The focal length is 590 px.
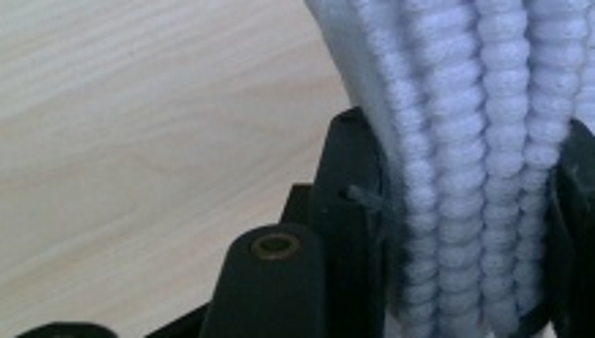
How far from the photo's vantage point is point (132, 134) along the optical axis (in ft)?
0.906

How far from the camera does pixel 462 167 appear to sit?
0.084 metres

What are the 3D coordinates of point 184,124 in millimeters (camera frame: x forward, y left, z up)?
(273, 48, 20)

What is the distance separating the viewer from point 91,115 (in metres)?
0.278

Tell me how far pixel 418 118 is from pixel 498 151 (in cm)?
1.3

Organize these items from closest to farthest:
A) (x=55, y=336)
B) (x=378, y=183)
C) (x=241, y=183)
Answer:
(x=55, y=336)
(x=378, y=183)
(x=241, y=183)

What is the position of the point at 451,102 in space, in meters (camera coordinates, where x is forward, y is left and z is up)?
(0.082, -0.022, 0.009)

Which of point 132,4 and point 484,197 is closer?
point 484,197

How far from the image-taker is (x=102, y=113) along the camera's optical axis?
0.910ft

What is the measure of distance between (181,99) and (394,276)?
19.6 centimetres

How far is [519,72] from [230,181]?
0.202 m

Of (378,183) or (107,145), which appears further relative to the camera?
(107,145)

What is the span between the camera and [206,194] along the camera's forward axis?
0.897 ft

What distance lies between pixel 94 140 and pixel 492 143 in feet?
0.744

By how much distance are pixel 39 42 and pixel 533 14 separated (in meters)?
0.248

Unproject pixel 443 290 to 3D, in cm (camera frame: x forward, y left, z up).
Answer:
(9.0, -2.3, -1.9)

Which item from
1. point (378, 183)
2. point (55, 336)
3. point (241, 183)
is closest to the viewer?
point (55, 336)

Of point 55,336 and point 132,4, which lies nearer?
point 55,336

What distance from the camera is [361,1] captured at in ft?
0.280

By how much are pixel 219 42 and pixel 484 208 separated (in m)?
0.203

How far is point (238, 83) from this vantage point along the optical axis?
269 mm

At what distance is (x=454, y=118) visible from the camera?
82 mm

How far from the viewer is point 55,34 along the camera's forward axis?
0.278 metres
